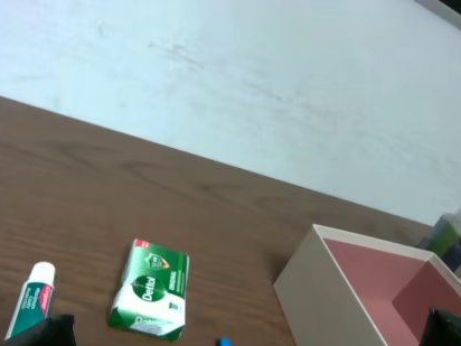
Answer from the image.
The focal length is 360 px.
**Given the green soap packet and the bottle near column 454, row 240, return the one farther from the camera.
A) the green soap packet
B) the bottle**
B

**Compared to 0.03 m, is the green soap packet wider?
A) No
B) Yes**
B

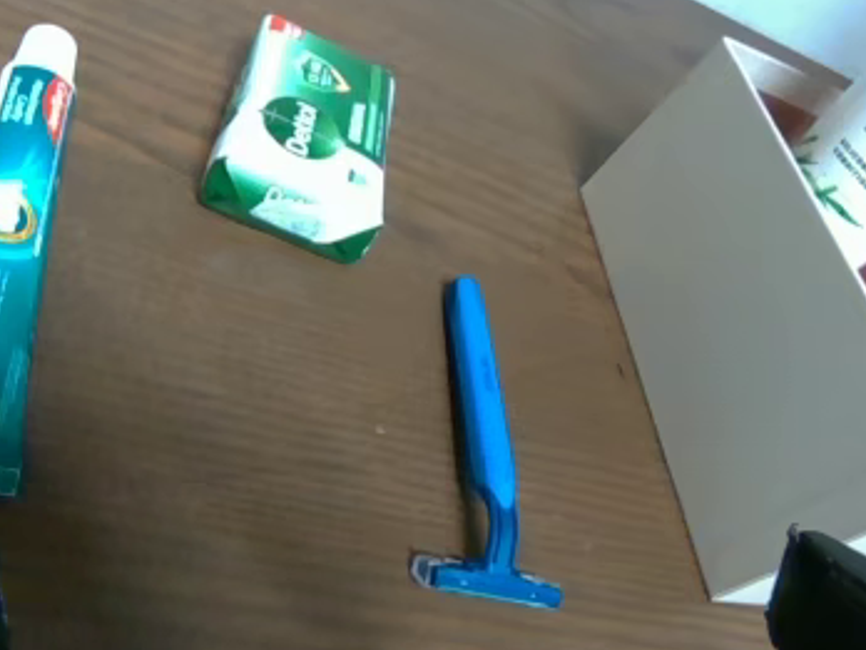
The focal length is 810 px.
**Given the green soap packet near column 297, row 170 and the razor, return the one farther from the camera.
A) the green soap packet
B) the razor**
A

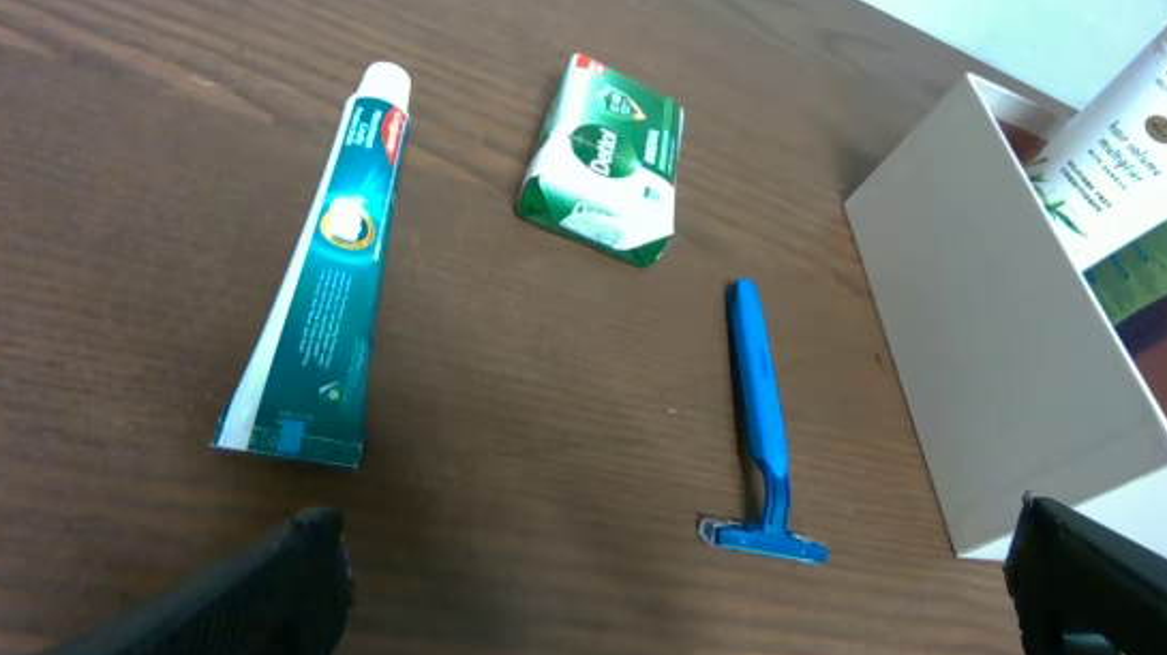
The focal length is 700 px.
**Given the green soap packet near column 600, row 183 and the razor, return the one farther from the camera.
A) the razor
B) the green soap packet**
B

